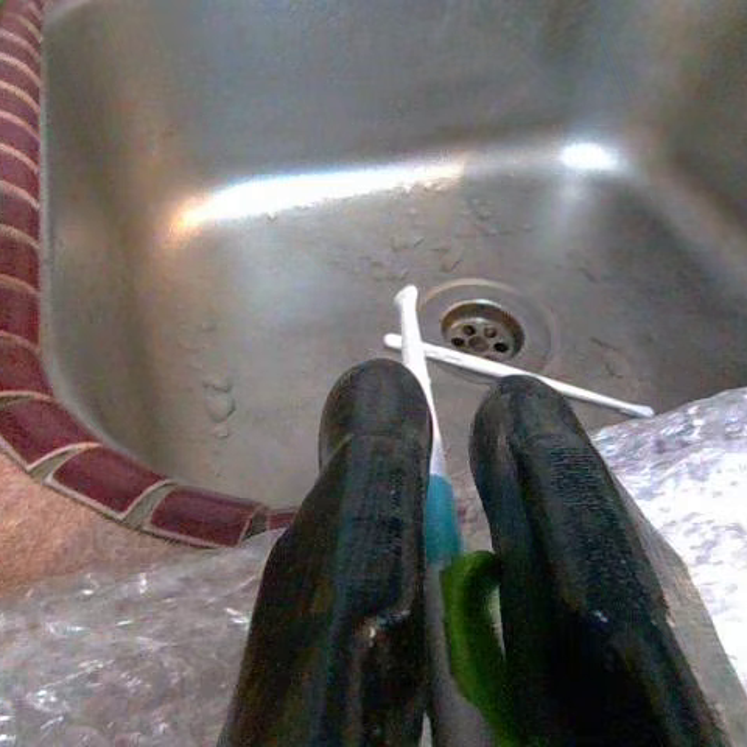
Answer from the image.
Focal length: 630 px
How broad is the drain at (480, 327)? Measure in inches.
2.0 inches
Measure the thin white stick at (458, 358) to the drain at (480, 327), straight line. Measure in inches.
1.2 inches
